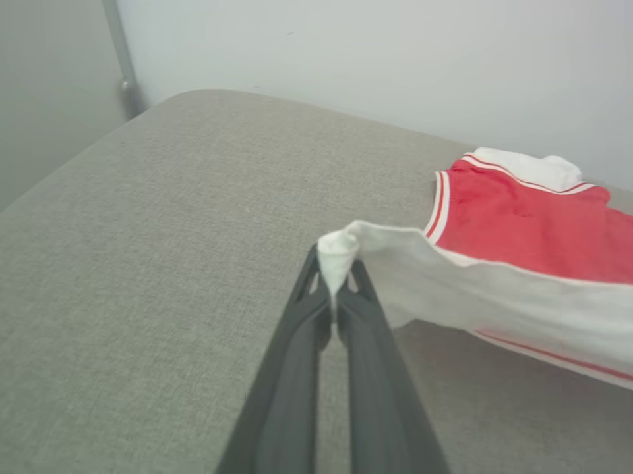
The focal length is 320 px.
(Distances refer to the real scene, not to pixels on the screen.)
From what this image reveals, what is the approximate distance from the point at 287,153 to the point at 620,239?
363 millimetres

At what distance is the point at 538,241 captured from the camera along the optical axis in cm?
28.8

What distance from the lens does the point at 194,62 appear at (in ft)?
2.246

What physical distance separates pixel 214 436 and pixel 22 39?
68.0cm

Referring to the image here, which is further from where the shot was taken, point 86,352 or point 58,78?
point 58,78

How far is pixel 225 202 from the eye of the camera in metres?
0.300

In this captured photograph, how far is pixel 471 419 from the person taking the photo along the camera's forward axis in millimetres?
195

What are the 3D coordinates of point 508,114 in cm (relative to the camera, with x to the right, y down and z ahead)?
(35.3, -22.7, 55.8)

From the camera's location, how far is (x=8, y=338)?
21.1 centimetres

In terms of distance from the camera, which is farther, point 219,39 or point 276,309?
point 219,39

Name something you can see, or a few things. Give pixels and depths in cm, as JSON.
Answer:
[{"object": "garment", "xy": [589, 230], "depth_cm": 30.0}, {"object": "metal pole", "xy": [120, 60], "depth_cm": 70.2}]

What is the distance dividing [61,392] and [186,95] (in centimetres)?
42.7

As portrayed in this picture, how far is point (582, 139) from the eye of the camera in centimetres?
54.4

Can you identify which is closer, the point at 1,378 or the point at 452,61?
the point at 1,378

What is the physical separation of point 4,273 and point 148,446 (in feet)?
0.564

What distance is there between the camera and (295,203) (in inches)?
11.98

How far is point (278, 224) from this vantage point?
0.284 m

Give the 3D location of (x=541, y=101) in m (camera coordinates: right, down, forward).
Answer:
(0.397, -0.241, 0.525)
